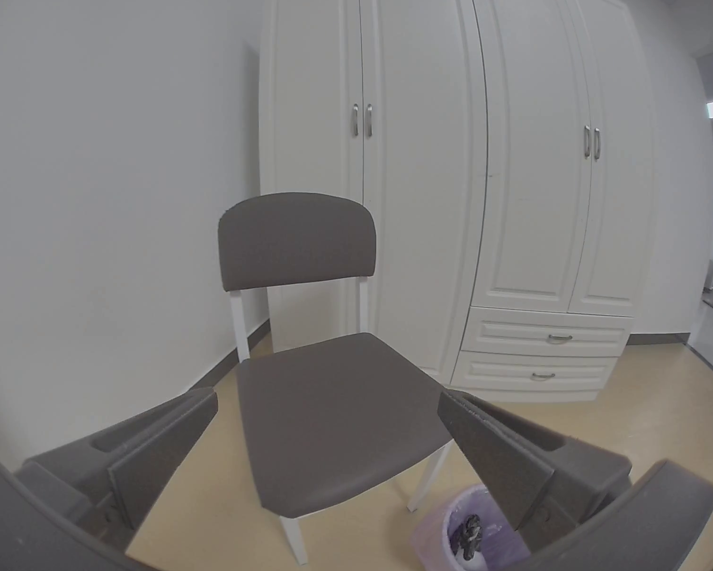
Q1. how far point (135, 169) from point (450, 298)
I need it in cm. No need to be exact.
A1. ~110cm

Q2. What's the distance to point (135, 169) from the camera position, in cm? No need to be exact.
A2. ~49cm

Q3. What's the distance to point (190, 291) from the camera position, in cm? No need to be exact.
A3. ~80cm

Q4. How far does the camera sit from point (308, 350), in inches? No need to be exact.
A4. ~23in

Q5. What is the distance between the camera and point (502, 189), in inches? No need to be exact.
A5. ~28in

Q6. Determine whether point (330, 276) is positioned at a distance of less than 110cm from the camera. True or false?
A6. true

